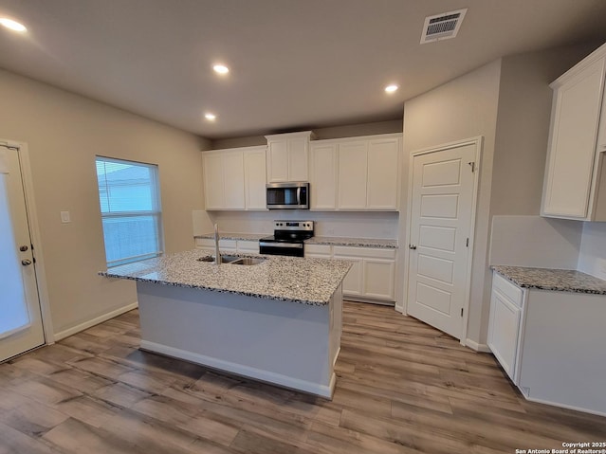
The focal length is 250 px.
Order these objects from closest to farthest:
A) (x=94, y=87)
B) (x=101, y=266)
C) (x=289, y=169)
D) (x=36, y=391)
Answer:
(x=36, y=391)
(x=94, y=87)
(x=101, y=266)
(x=289, y=169)

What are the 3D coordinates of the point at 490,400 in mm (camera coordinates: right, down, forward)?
(1381, 1276, 1805)

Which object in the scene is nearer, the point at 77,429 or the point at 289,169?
the point at 77,429

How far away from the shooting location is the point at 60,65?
2160 mm

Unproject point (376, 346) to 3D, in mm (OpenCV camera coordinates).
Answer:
(743, 1216, 2501)

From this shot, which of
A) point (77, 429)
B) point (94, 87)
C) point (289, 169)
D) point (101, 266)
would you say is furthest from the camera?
point (289, 169)

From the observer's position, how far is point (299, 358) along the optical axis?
1.90 m

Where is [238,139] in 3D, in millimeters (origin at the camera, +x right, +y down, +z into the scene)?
(-1236, -1674, 4711)

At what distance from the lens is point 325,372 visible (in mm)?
1835

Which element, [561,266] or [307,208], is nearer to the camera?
[561,266]

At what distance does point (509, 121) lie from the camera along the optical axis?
84.3 inches

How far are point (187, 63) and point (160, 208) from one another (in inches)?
91.8

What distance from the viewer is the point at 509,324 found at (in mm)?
1954

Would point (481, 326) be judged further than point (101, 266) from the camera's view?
No

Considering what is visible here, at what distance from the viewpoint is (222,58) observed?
2075 millimetres

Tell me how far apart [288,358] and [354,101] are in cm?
290

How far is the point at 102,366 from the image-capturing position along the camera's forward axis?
223 cm

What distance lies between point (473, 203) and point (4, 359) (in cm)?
463

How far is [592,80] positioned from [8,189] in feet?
15.6

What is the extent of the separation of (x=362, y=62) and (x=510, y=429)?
2.92 metres

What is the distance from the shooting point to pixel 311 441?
151cm

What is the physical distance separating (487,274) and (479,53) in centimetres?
194

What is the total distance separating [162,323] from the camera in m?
2.35
